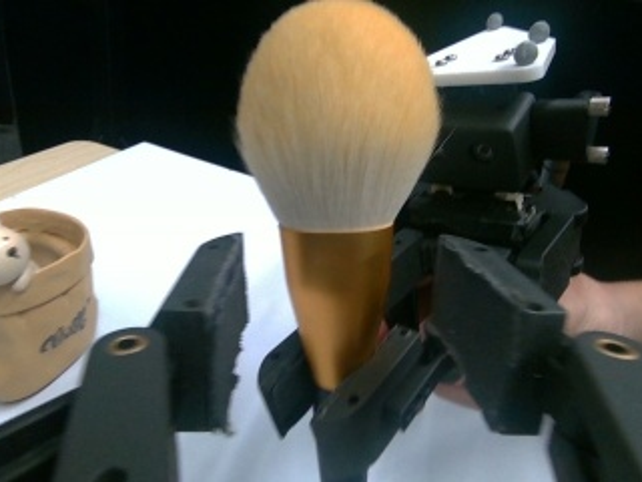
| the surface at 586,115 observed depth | 15.8 cm. |
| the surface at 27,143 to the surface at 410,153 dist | 171.4 cm. |
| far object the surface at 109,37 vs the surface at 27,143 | The surface at 27,143. |
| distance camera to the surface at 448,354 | 12.9 cm. |
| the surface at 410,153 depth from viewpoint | 9.9 cm. |
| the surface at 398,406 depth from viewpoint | 11.7 cm. |
